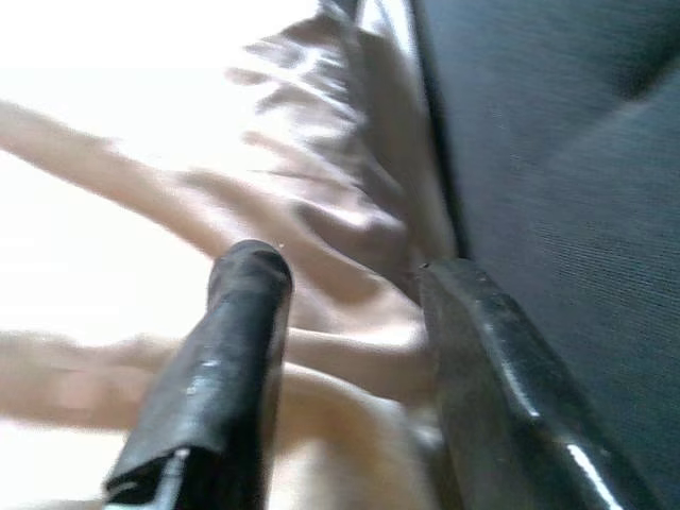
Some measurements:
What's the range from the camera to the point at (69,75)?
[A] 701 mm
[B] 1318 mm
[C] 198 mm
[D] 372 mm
[C] 198 mm
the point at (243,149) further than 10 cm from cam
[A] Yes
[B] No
[A] Yes
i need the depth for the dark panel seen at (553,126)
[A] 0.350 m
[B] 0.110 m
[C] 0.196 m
[C] 0.196 m
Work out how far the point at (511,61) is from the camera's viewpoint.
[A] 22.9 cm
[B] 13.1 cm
[A] 22.9 cm
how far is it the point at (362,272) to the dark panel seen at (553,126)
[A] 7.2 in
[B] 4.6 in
[B] 4.6 in
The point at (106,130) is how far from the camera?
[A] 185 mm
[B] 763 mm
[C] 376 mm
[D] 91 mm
[A] 185 mm
